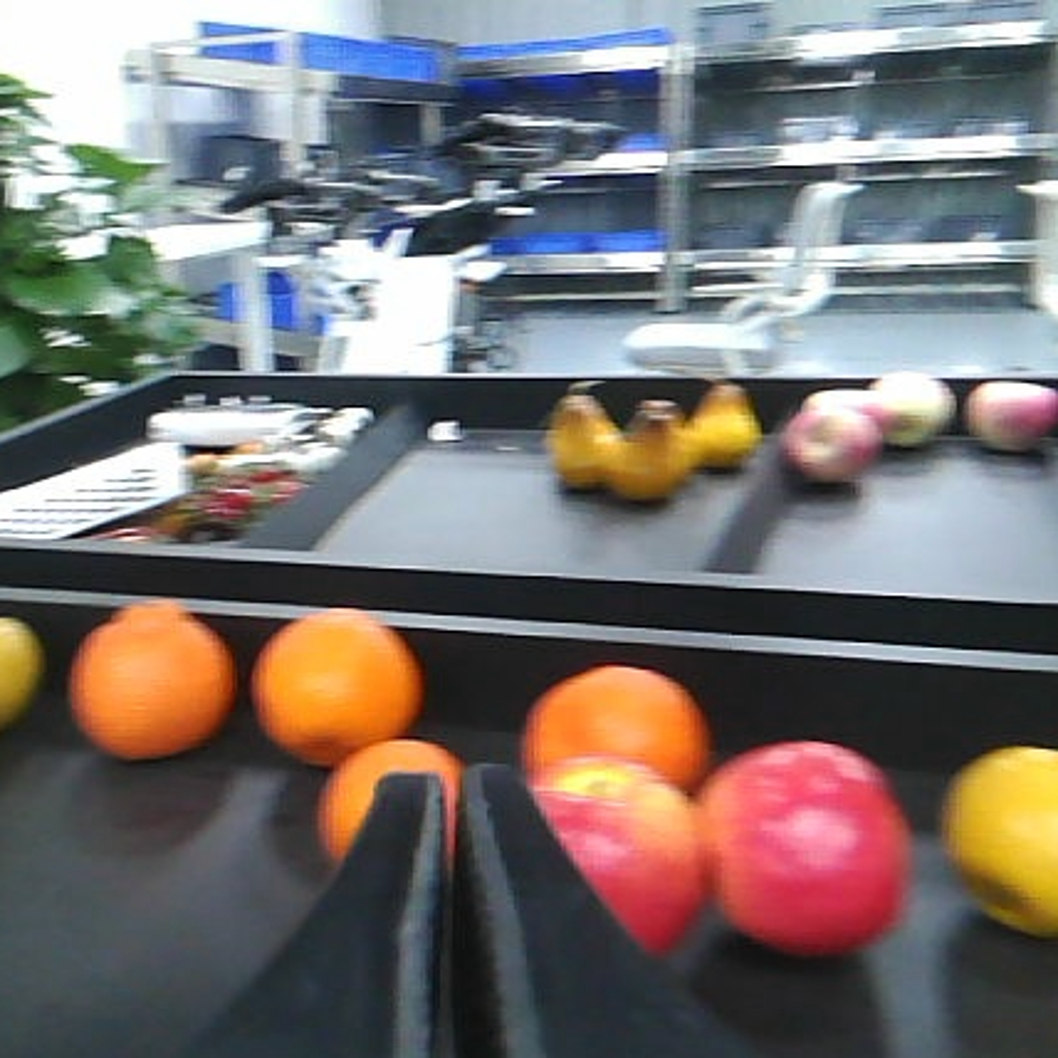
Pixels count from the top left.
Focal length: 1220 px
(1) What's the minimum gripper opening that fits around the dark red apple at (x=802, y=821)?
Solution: 8.7 cm
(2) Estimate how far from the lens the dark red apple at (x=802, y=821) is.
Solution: 52.2 cm
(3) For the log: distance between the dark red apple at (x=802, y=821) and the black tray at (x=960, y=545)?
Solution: 64.1 cm
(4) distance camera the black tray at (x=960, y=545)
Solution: 107.5 cm
